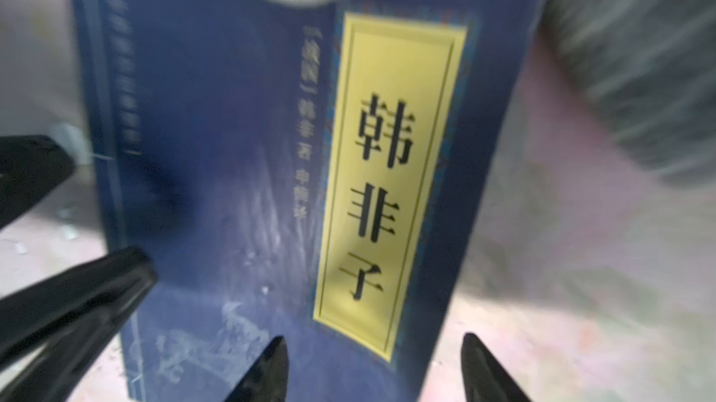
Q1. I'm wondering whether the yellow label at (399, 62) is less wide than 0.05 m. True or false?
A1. true

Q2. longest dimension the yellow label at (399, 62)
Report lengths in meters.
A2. 0.107 m

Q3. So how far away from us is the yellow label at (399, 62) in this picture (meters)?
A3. 0.080 m

